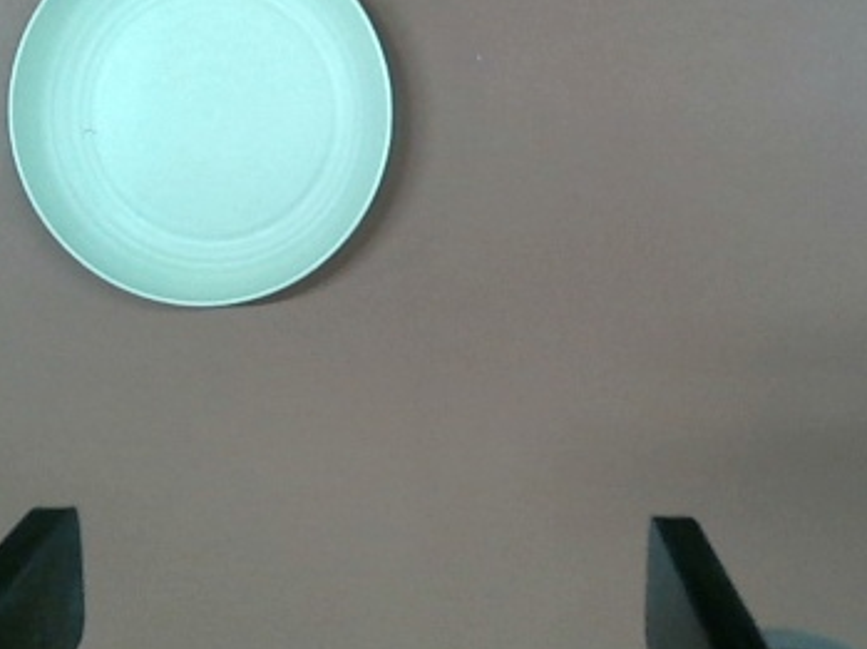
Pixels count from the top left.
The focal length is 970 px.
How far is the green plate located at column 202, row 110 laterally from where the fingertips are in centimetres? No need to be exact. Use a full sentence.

For the fingers to line up with the green plate, the hand should shift 13 cm left.

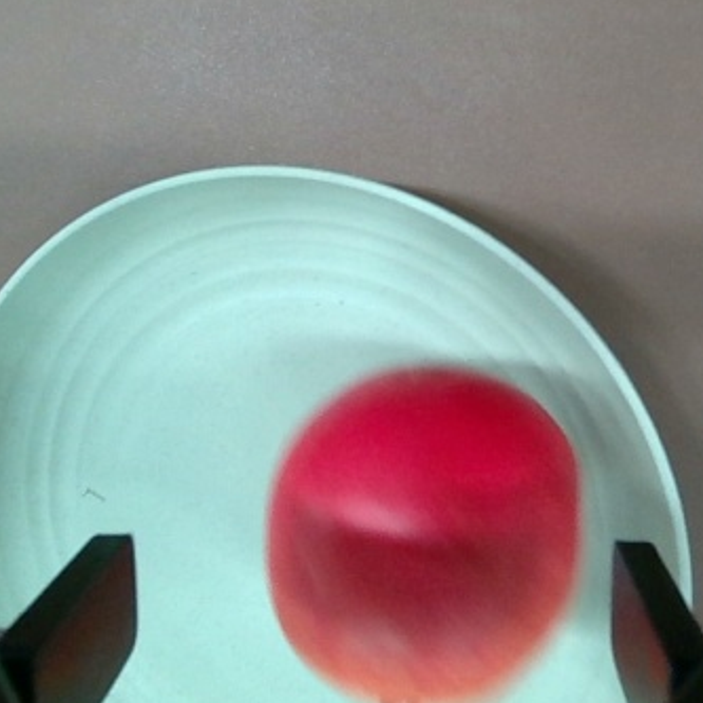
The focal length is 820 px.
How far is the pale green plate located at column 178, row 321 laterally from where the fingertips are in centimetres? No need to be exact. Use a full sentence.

For the fingers to line up with the pale green plate, the hand should shift 7 cm left.

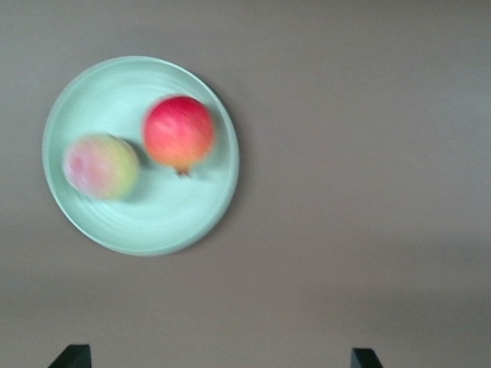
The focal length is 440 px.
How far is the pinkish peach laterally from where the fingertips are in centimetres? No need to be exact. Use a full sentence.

For the fingers to line up with the pinkish peach, the hand should shift 15 cm left.

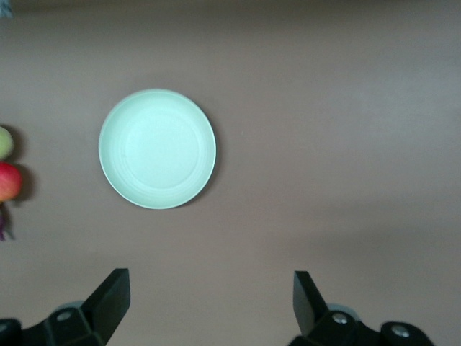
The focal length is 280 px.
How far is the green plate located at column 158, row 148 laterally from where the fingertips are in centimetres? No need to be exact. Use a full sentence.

For the fingers to line up with the green plate located at column 158, row 148, the hand should shift 13 cm left.

